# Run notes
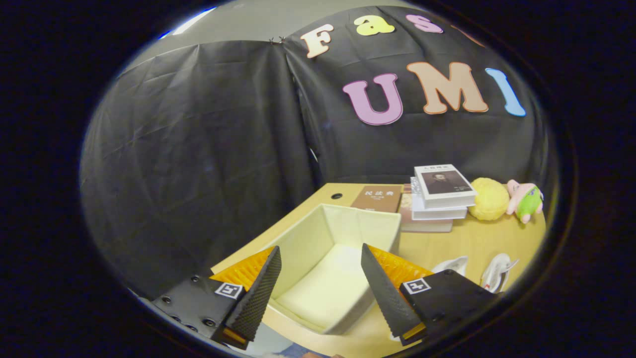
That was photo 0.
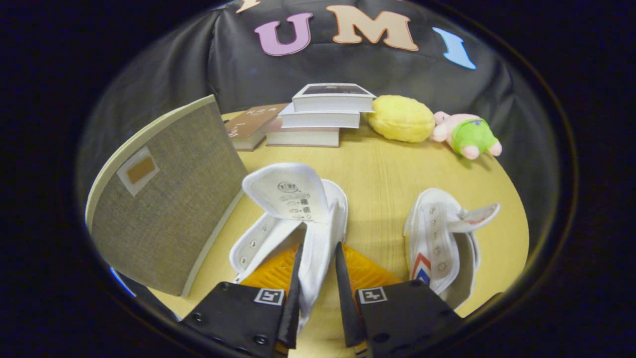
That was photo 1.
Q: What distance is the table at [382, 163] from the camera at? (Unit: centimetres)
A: 28.3 cm
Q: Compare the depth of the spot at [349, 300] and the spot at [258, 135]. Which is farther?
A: the spot at [258, 135]
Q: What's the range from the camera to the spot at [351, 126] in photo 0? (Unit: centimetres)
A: 87.7 cm
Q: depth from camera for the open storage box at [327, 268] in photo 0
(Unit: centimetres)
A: 33.2 cm
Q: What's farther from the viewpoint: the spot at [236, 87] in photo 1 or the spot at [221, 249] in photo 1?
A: the spot at [236, 87] in photo 1
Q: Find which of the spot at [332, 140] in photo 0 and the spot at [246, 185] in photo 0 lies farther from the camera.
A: the spot at [332, 140] in photo 0
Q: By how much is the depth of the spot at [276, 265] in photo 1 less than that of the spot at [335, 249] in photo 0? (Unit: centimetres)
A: 28.1 cm
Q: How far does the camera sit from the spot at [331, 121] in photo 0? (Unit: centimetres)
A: 91.7 cm
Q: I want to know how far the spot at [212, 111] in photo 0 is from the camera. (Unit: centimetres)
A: 54.5 cm
